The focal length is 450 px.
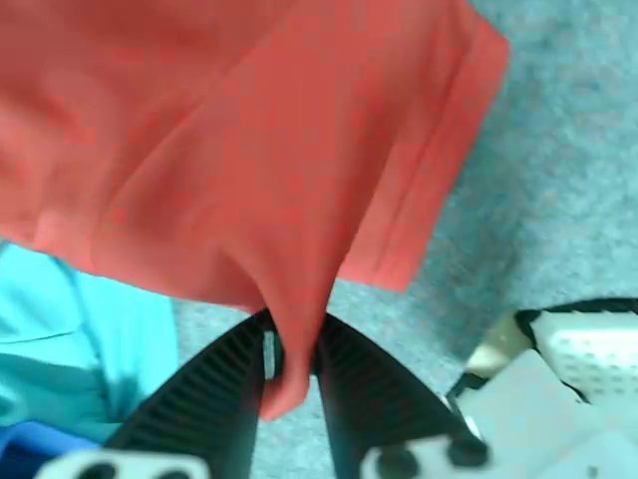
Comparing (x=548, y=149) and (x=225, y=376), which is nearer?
(x=225, y=376)

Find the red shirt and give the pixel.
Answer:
(250,151)

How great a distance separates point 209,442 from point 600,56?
0.176 meters

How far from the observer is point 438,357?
0.796 ft

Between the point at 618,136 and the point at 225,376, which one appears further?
the point at 618,136

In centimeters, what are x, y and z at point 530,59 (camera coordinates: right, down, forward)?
(7.6, -6.1, 15.7)

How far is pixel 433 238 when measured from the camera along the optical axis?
19.6 centimetres

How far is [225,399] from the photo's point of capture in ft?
0.312

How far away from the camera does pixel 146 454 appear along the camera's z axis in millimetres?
79

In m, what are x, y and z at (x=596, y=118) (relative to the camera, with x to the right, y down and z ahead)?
(0.110, -0.046, 0.175)

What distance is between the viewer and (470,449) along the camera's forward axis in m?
0.076

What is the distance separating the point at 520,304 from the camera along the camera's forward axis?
0.226 metres

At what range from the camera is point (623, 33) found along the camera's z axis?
15.7 centimetres

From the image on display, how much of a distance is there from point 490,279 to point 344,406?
0.147 metres

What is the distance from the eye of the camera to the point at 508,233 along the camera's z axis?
7.95 inches

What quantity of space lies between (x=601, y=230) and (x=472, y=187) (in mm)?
76

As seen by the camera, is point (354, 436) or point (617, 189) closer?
point (354, 436)

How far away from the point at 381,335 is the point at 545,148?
0.113 metres
